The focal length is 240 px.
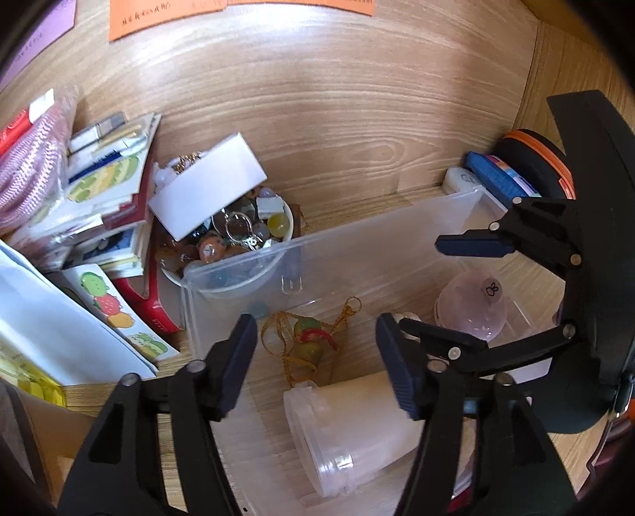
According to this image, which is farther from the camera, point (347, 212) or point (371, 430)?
point (347, 212)

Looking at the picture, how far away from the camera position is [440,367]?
6.8cm

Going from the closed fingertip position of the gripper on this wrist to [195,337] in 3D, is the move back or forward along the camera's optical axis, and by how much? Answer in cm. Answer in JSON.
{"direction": "back", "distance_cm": 3.0}

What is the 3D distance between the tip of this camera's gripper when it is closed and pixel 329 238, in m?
0.049

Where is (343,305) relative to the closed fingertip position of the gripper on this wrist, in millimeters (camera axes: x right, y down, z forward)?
(21, 4, 62)

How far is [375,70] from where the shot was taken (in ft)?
0.565

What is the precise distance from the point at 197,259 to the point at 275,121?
129 mm

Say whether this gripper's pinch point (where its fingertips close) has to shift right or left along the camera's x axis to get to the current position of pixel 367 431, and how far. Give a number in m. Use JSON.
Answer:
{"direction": "right", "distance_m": 0.022}

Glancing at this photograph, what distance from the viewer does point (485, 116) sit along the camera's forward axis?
0.251 meters

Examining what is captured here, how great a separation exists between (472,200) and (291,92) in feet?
0.616

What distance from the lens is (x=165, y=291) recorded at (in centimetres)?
14.7

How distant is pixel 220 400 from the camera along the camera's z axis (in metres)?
0.061

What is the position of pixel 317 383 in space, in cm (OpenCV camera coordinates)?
(0.0, 8.9, 15.6)

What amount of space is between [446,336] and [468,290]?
67mm

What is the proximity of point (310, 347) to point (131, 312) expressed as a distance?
0.117m

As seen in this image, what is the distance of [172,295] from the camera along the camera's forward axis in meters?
0.157

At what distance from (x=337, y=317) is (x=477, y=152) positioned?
13.50 inches

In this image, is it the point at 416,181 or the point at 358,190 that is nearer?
the point at 358,190

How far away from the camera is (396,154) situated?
0.847 feet

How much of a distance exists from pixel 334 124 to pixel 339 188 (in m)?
0.075

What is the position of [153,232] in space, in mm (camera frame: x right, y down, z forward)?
(-121, -19, 150)

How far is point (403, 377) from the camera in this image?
0.233 feet

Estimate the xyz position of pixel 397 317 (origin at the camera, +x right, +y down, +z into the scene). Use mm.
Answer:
(62, 47, 180)

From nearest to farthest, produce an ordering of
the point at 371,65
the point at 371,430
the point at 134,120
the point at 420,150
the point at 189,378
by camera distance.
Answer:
the point at 189,378, the point at 371,430, the point at 134,120, the point at 371,65, the point at 420,150

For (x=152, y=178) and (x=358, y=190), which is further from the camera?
(x=358, y=190)

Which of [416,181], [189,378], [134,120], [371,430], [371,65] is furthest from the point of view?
[416,181]

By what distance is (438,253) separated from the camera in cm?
23.2
